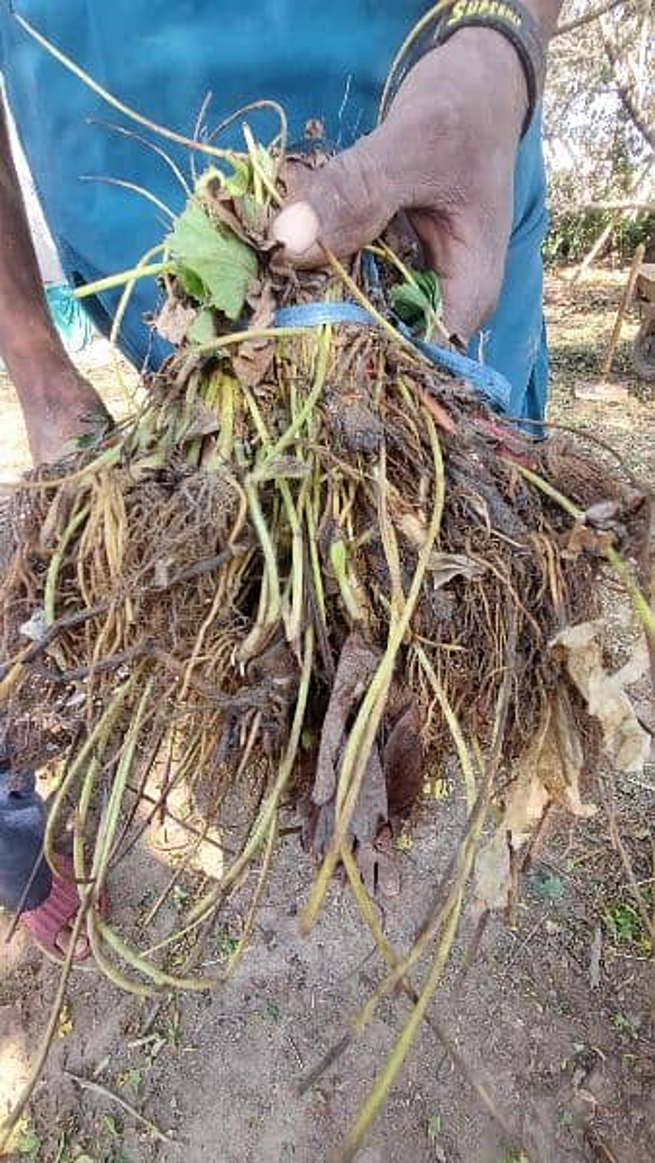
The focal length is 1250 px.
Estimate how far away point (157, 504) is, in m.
0.526
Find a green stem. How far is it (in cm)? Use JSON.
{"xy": [376, 698], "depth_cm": 47.9}
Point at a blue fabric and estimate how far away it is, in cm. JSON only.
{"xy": [429, 349], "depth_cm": 56.6}
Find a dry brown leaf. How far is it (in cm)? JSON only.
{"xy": [531, 801], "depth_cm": 55.5}
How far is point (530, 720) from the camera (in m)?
0.549
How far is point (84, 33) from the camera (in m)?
0.779
